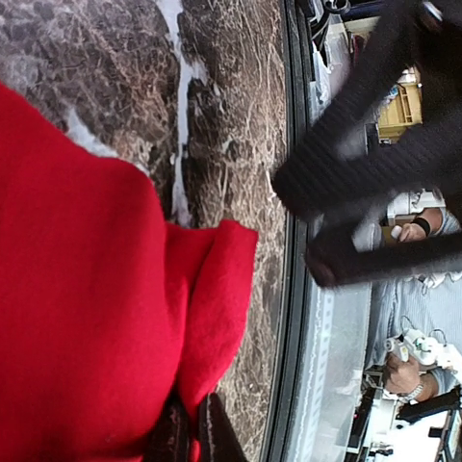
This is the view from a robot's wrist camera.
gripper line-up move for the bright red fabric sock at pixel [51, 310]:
left by 26 mm, up by 49 mm
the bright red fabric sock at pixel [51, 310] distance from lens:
55 mm
